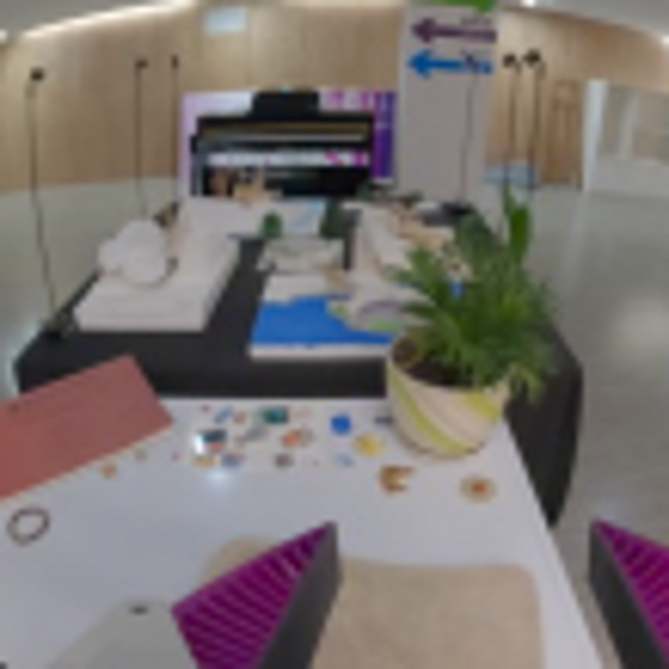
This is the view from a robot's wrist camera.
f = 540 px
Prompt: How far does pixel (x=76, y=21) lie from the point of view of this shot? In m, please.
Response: 4.727 m

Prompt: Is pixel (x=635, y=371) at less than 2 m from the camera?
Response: no

